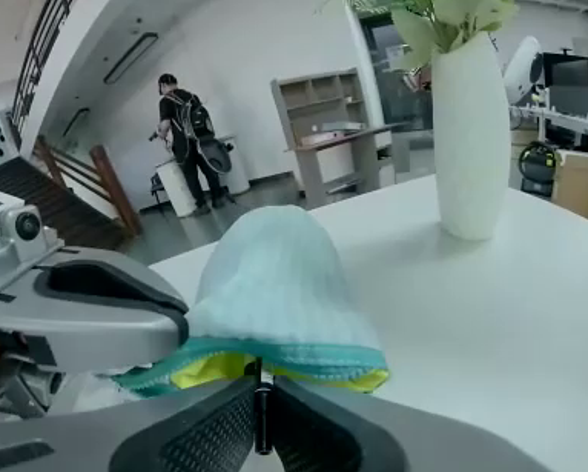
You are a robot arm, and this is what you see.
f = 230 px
true distance the surface at column 174, row 205 to the surface at column 378, row 176 (meters): 2.47
true distance the surface at column 258, row 145 to the surface at column 261, row 179 (meters): 0.46
true distance the surface at column 450, row 177 to the surface at column 404, row 329 (meters): 0.16
the surface at column 404, row 329/the surface at column 235, row 180 farther from lens: surface at column 235, row 180
the surface at column 450, row 177 range from camera (meters): 0.21
the surface at column 261, row 179 camera depth (meters): 3.17
which nearer the surface at column 258, row 145 or the surface at column 378, row 176: surface at column 378, row 176
